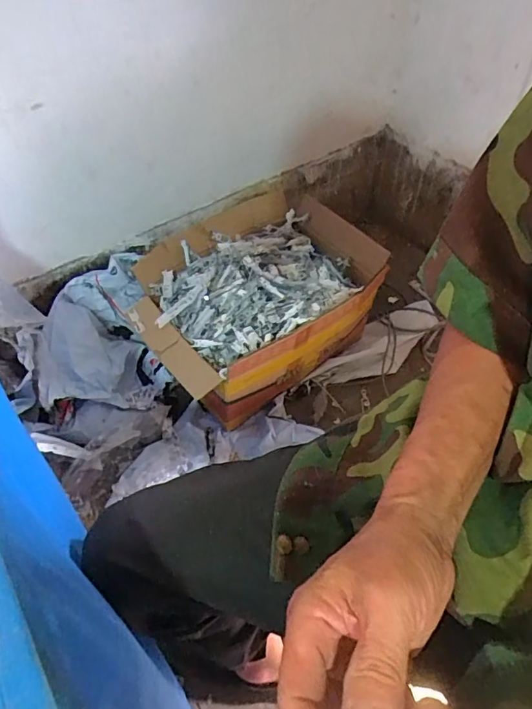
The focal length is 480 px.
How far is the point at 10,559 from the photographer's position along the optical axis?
0.29 metres

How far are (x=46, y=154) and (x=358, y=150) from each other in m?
0.78

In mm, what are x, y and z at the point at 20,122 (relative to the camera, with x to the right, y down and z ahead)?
(-399, -377, 786)

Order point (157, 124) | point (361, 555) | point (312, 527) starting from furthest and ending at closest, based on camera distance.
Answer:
point (157, 124) → point (312, 527) → point (361, 555)

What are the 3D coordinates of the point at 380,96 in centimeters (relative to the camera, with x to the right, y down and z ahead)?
(29.5, -66.4, 124.7)

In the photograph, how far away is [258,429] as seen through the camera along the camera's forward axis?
3.360ft

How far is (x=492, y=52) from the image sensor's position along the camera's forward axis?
39.79 inches

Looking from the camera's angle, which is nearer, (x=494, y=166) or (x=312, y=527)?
(x=494, y=166)

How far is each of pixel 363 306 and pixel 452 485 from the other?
74.5 cm

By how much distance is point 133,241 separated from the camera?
3.377ft

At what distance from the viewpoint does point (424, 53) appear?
1.16 m

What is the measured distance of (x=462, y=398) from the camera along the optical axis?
1.074 ft

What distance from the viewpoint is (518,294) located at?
324 mm

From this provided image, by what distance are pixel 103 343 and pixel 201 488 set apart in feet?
1.93

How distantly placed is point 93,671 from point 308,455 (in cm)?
24.2

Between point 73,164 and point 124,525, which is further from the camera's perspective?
point 73,164

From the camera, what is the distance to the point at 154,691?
0.34 metres

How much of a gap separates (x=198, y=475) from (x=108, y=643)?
193 millimetres

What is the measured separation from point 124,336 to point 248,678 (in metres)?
0.71

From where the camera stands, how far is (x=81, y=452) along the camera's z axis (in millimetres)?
905

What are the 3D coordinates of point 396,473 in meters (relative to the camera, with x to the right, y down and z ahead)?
(0.082, 0.075, 0.305)

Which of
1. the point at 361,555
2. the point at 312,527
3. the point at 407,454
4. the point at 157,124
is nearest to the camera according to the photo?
the point at 361,555

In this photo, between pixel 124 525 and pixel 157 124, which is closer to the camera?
pixel 124 525
